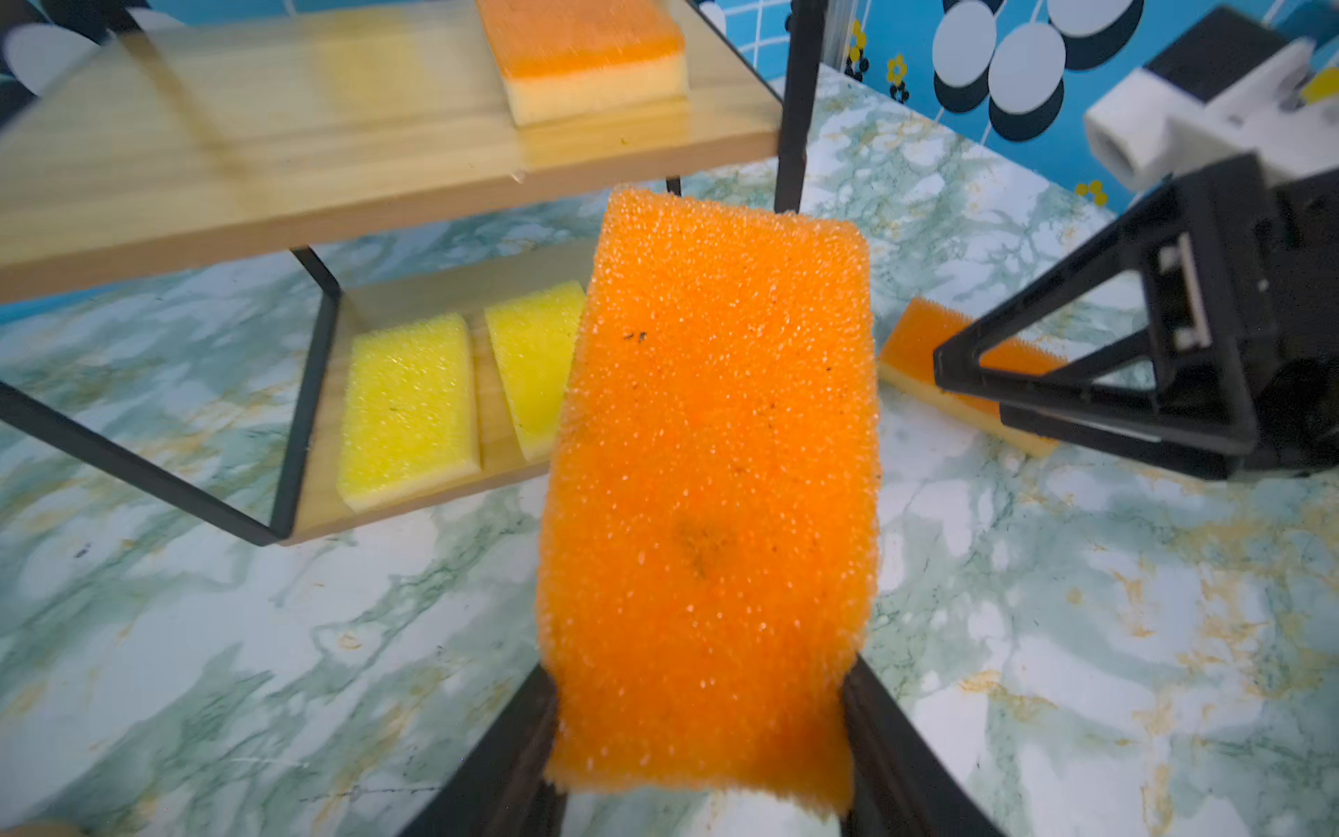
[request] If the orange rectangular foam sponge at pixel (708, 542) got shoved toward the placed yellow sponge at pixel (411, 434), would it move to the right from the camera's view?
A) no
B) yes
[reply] A
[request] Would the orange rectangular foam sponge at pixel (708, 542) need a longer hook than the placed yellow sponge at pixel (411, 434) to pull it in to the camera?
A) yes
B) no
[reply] B
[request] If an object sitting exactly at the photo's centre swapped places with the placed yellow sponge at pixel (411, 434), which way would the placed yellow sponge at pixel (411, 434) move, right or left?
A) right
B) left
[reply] A
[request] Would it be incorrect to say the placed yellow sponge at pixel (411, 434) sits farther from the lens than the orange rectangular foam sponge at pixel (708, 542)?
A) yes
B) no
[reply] B
